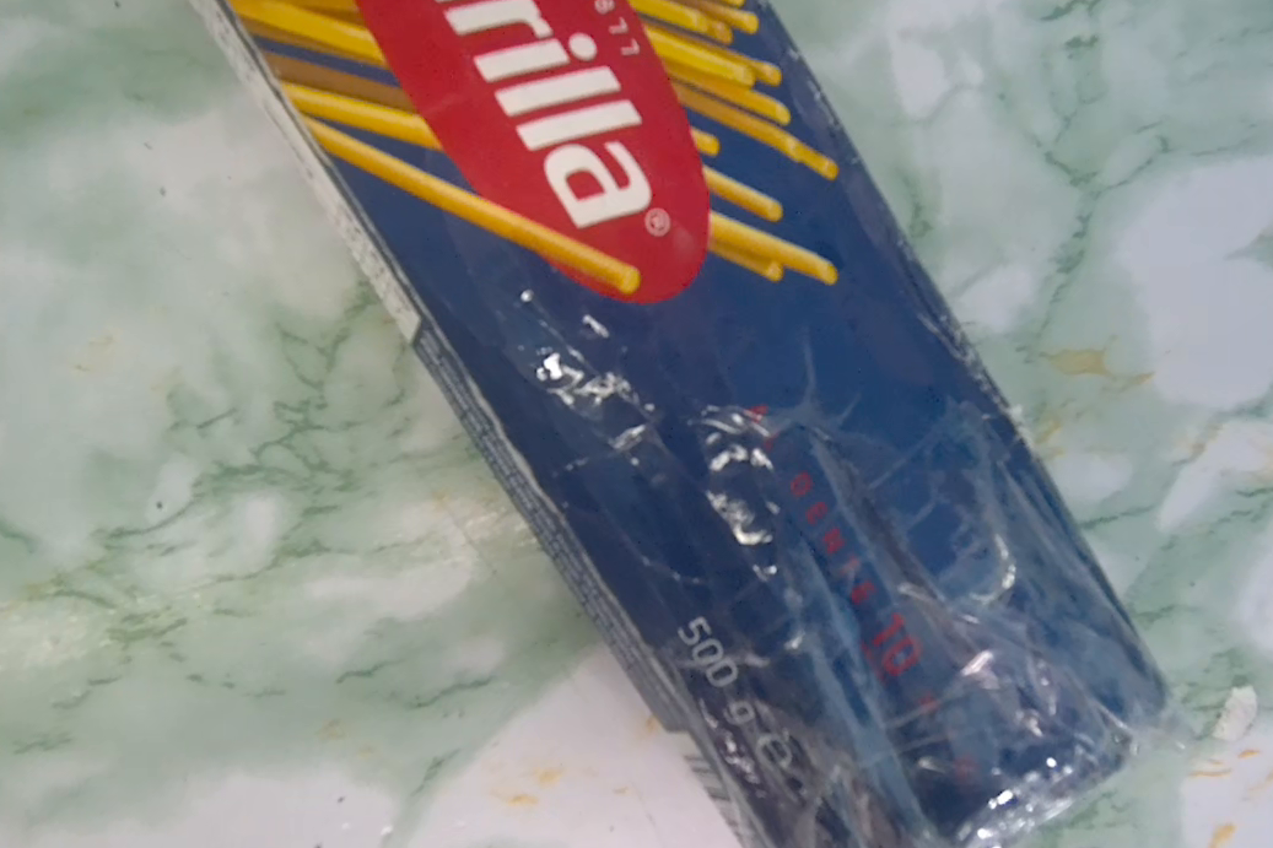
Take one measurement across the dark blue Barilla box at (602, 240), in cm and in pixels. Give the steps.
Actual size: about 6.9 cm
Edges: (421, 356), (824, 100)
Size in pixels = sqrt((824 - 421)^2 + (356 - 100)^2) = 477 px
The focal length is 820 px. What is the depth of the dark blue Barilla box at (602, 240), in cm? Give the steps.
Depth = focal length * actual size / size in pixels = 820 * 6.9 / 477 = 11.9 cm
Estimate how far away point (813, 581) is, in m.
0.110
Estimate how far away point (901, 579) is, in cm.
11.2
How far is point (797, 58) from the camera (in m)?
0.122
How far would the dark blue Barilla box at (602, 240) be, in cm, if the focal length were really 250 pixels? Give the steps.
Depth = focal length * actual size / size in pixels = 250 * 6.9 / 477 = 3.6 cm
